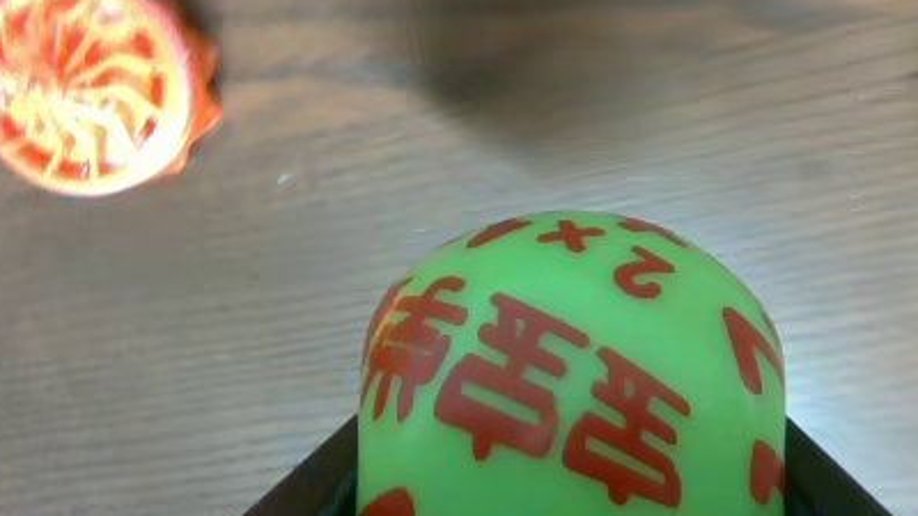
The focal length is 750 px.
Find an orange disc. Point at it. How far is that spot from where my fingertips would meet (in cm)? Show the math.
Where the fingertips would meet: pixel (551, 448), depth ≈ 9.5 cm
Orange disc: pixel (90, 67), depth ≈ 17.2 cm
Ahead = object depth − fingertip depth = 17.2 − 9.5 = 7.7 cm
Right of the fingertips ≈ -10.8 cm
Down from the fingertips ≈ -6.1 cm
Straight-line distance = √(ahead² + right² + down²) = √(7.7² + (-10.8)² + (-6.1)²) = 14.6 cm
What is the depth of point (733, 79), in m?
0.197
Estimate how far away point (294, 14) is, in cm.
19.5
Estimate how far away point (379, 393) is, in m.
0.074
